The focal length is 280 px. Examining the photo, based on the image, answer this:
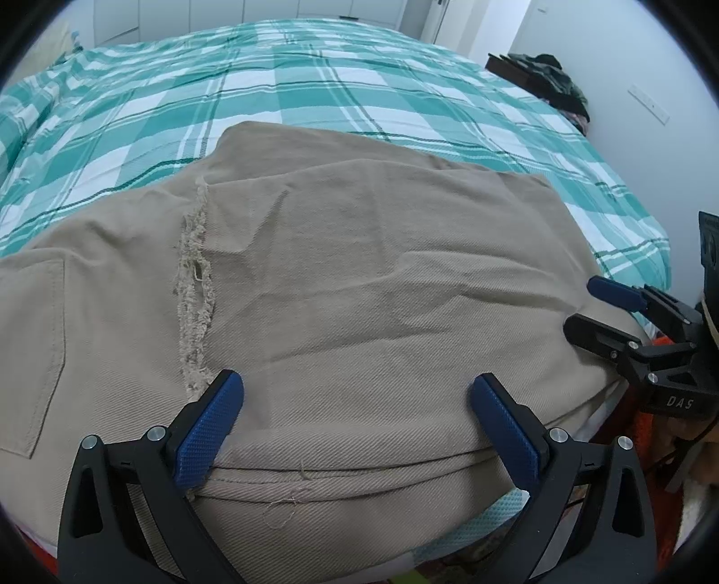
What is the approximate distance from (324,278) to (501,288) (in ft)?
0.296

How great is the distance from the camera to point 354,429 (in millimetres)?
92

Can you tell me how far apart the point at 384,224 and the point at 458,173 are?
3.29 inches

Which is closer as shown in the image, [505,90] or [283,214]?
[283,214]

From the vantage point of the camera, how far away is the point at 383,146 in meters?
0.185

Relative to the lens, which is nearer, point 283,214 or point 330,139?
point 283,214

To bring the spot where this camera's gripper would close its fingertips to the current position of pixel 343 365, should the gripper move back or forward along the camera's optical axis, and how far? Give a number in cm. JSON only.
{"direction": "back", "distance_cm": 2.6}

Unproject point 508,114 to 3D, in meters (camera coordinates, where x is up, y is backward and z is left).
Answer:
(0.370, -0.410, -0.311)

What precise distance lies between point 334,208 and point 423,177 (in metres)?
0.061

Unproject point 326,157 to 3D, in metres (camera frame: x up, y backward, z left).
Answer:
(0.091, -0.165, 0.019)

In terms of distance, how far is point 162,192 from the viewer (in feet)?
0.462

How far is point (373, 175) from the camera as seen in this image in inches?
5.86

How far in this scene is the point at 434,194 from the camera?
5.93 inches

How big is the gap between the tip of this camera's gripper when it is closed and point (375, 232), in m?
0.068

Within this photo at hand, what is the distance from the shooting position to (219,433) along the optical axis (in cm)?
7.8

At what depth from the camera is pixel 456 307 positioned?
4.82 inches

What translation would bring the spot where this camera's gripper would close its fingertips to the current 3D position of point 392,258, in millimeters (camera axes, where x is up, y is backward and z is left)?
(53, -2, -18)

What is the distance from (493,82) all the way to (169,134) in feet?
2.745

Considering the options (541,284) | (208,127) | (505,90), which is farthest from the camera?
(505,90)

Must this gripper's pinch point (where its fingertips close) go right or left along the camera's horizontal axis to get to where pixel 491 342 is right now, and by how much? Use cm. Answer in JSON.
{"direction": "right", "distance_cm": 6.3}

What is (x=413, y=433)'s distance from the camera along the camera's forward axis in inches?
3.65

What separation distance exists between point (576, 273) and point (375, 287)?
16.1cm

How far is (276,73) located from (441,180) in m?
0.344

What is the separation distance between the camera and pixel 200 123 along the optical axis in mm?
215

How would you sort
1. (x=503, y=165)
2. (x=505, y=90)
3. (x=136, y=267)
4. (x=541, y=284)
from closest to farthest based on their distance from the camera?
(x=136, y=267)
(x=541, y=284)
(x=503, y=165)
(x=505, y=90)

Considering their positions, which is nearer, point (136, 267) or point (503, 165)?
point (136, 267)

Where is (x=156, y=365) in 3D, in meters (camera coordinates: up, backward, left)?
(-0.029, -0.092, 0.084)
